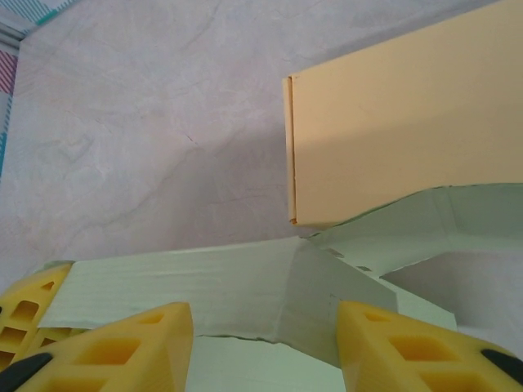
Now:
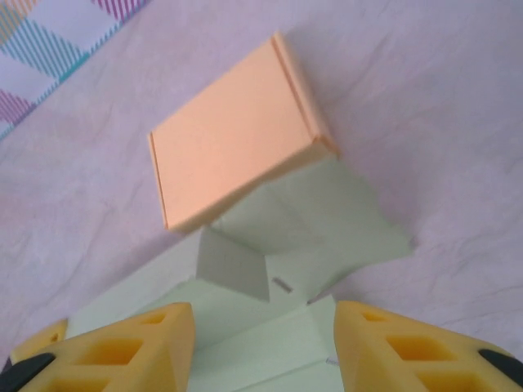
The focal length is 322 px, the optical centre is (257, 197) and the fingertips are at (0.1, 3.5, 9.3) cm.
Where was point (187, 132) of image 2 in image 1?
[352, 98]
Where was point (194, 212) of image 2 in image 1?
[339, 220]
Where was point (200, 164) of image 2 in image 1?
[366, 155]
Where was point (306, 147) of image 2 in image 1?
out of view
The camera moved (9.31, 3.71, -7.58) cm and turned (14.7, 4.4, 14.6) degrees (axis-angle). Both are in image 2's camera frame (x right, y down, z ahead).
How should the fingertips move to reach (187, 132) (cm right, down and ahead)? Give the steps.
Match in image 1: (352, 98)
Lens distortion: small
Corrected for the turn = (352, 98) rotated by (-14.7, -4.4, -14.6) degrees = (306, 168)
Shift in x = 306 - 187 = 119 px
Pixels from centre = 306 - 257 = 49 px
Depth = (focal length · move right - pixels from centre · move ahead) / shift = (322 · 9.31 - 49 · (-7.58)) / 119 = (2997.82 - (-371.42)) / 119 = 3369.24 / 119 = 28.3 cm
Right of the camera = (x - centre x) · depth / focal length = (187 - 257) · 28.3 / 322 = -6.2 cm
Down from the camera = (y - centre y) · depth / focal length = (132 - 197) · 28.3 / 322 = -5.7 cm
From the fingertips = (right, down, depth) - fingertips = (-6.2, -5.7, 28.3) - (0.1, 3.5, 9.3) = (-6.3, -9.2, 19.0) cm
Between the fingers? no
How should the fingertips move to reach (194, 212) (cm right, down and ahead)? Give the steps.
Match in image 1: (339, 220)
Lens distortion: small
Corrected for the turn = (339, 220) rotated by (-14.7, -4.4, -14.6) degrees = (330, 285)
Shift in x = 330 - 194 = 136 px
Pixels from centre = 330 - 257 = 73 px
Depth = (focal length · move right - pixels from centre · move ahead) / shift = (322 · 9.31 - 73 · (-7.58)) / 136 = (2997.82 - (-553.34)) / 136 = 3551.16 / 136 = 26.1 cm
Right of the camera = (x - centre x) · depth / focal length = (194 - 257) · 26.1 / 322 = -5.1 cm
Down from the camera = (y - centre y) · depth / focal length = (212 - 197) · 26.1 / 322 = 1.2 cm
From the fingertips = (right, down, depth) - fingertips = (-5.1, 1.2, 26.1) - (0.1, 3.5, 9.3) = (-5.2, -2.3, 16.8) cm
Between the fingers? no
